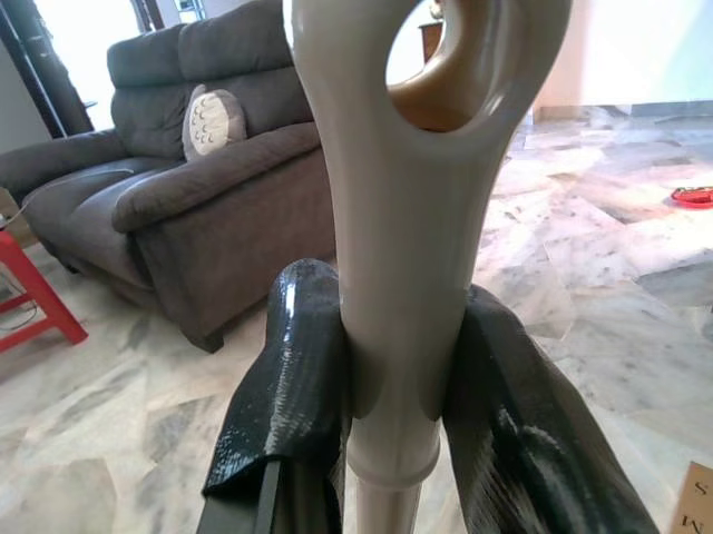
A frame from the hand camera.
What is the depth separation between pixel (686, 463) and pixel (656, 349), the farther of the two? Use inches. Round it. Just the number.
9
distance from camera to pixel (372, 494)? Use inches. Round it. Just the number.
4
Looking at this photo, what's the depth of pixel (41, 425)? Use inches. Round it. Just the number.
48
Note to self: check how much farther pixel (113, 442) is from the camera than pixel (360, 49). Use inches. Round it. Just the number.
42
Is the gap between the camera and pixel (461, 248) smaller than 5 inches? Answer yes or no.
Yes.
